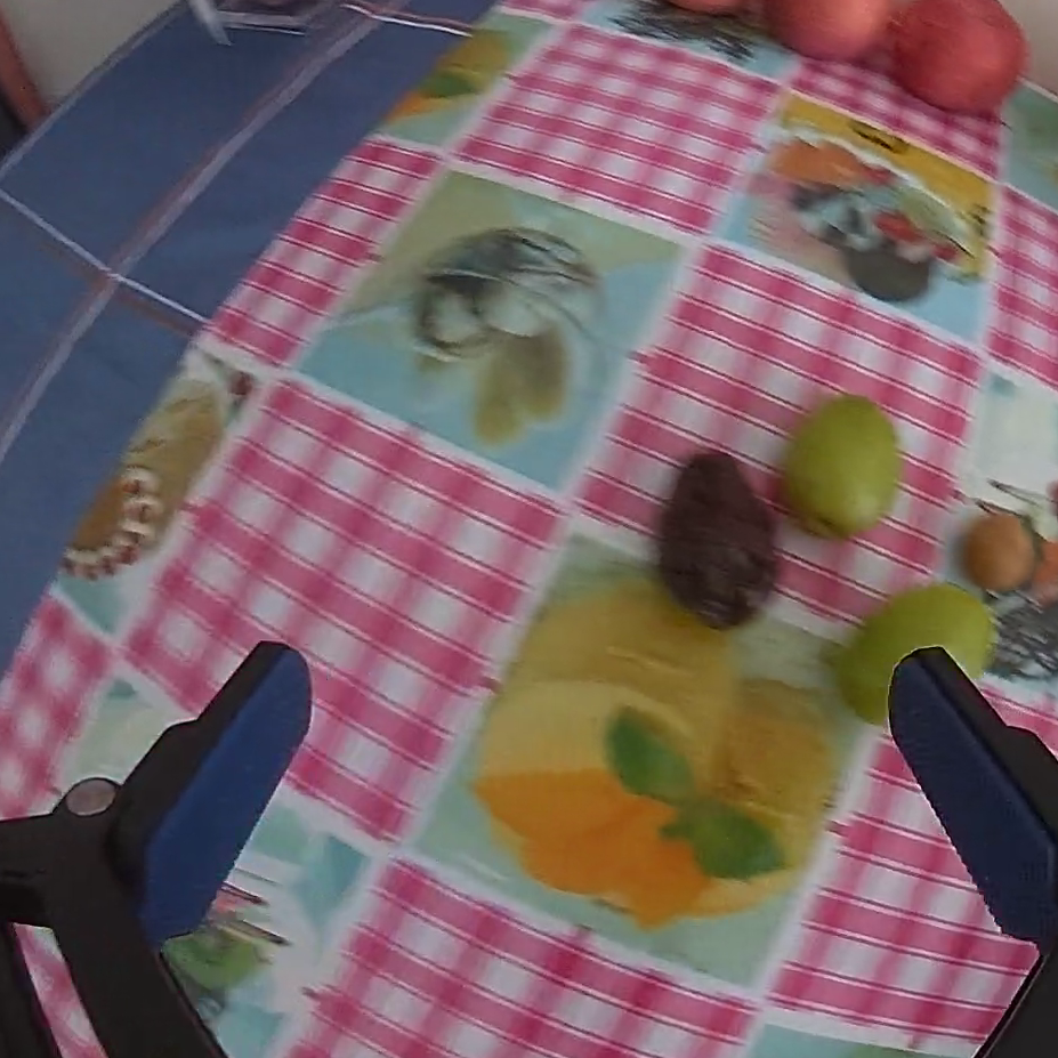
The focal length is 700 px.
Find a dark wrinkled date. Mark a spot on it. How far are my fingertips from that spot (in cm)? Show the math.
Where the fingertips would meet: pixel (592, 624), depth ≈ 13.1 cm
Dark wrinkled date: pixel (718, 548), depth ≈ 19.1 cm
Forward = object depth − fingertip depth = 19.1 − 13.1 = 6.0 cm
Right of the fingertips ≈ 3.5 cm
Down from the fingertips ≈ -0.5 cm
Straight-line distance = √(forward² + right² + down²) = √(6.0² + 3.5² + (-0.5)²) = 7.0 cm
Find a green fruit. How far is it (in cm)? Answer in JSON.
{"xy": [845, 450], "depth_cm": 20.2}
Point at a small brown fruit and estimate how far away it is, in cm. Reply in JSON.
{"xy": [996, 548], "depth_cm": 20.2}
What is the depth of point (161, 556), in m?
0.218
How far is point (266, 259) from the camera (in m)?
0.274
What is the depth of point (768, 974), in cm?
16.4
